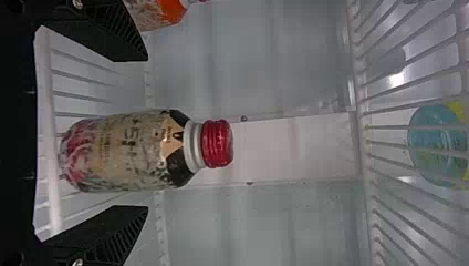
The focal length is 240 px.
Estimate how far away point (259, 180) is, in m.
0.328
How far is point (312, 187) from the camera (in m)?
0.328
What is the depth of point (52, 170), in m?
0.178
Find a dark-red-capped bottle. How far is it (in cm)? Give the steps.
Position in the image: (127, 151)
Endpoints: (59, 154), (233, 145)
Apparent span = sqrt((233 - 59)**2 + (154 - 145)**2) = 174 px
Physical span ~ 13.3 cm
Depth = focal length * physical span / apparent span = 240 * 13.3 / 174 = 18.3 cm
